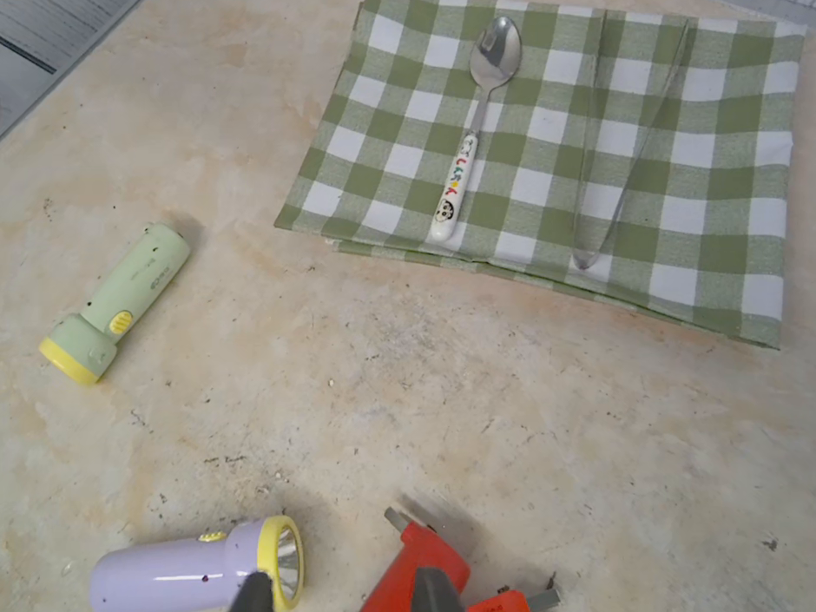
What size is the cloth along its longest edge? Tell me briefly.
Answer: close to 30.9cm
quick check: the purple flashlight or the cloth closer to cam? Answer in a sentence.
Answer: It looks like the purple flashlight is nearer.
